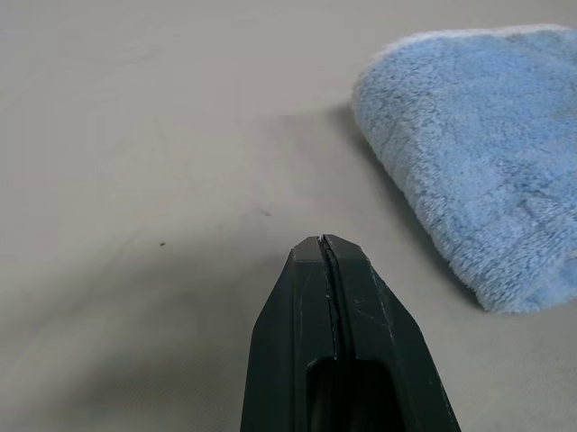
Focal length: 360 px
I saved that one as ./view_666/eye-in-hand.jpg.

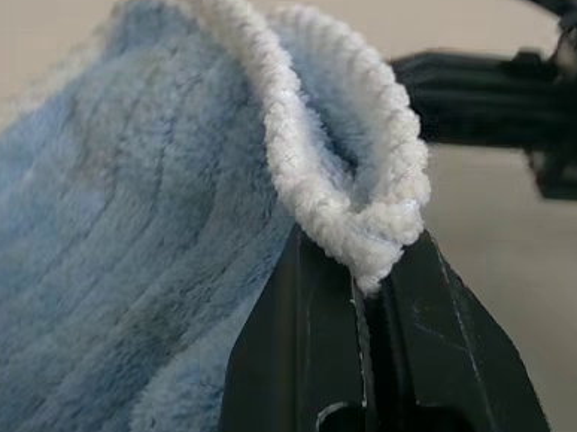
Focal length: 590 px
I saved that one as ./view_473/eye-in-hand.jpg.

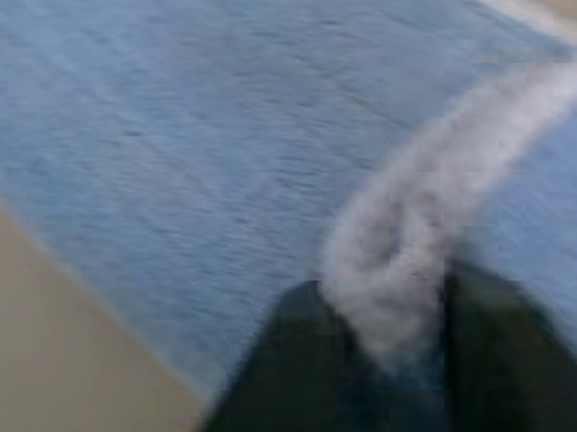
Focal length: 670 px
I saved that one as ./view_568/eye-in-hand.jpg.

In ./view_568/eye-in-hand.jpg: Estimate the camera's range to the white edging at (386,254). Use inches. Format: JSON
{"value_in": 3.5}
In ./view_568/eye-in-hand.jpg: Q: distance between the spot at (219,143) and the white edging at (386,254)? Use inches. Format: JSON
{"value_in": 1.9}
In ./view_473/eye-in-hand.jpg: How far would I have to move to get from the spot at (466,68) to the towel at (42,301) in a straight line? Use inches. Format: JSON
{"value_in": 5.7}
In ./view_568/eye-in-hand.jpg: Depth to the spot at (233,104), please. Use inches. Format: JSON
{"value_in": 5.1}
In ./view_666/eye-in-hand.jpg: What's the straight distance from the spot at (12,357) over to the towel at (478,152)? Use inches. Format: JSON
{"value_in": 6.4}
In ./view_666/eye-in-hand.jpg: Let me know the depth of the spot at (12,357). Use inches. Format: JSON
{"value_in": 4.1}
